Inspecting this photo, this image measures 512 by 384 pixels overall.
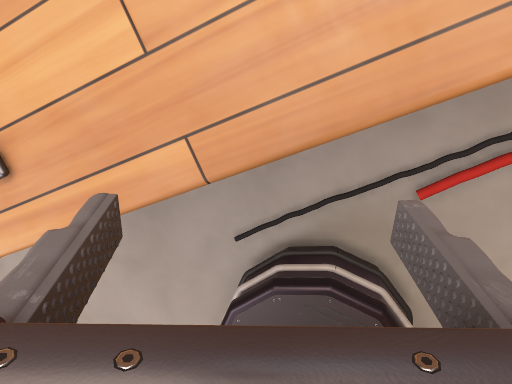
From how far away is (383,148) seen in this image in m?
1.02

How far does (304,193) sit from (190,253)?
426mm

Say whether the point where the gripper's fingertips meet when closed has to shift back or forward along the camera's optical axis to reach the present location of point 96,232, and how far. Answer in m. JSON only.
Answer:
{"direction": "back", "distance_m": 0.028}

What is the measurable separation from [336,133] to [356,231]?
90.2 cm

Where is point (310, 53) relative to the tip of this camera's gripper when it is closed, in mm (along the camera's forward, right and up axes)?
(83, 32, 95)

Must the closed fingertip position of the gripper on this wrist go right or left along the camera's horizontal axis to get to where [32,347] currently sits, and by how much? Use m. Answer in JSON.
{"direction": "left", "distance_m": 0.039}

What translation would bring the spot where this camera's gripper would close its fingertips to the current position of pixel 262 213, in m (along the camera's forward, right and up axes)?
(1.006, 0.018, -0.052)

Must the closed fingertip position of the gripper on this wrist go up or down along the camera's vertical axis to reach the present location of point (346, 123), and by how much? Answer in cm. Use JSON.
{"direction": "up", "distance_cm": 5.4}

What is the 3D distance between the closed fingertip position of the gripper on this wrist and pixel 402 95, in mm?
136

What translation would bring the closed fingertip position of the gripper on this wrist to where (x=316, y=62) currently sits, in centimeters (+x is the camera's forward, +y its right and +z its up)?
(8.4, 3.6, 9.0)

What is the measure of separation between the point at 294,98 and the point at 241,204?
3.034ft

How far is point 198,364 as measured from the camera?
0.07 metres

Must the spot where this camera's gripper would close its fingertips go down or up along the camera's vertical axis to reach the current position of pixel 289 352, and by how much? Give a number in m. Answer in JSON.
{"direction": "down", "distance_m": 0.017}

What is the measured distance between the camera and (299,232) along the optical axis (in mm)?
1163

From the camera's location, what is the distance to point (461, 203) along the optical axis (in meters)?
1.03

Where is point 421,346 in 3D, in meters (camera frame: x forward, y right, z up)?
(0.072, 0.030, -0.028)

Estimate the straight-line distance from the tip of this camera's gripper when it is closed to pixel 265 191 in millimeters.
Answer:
979

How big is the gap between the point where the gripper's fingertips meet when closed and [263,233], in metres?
1.03

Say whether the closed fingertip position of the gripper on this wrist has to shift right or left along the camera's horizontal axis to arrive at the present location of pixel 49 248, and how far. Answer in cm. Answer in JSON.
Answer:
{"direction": "left", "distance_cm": 6.2}

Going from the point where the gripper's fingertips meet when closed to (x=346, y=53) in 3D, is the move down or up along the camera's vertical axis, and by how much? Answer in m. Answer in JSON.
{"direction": "up", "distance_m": 0.094}
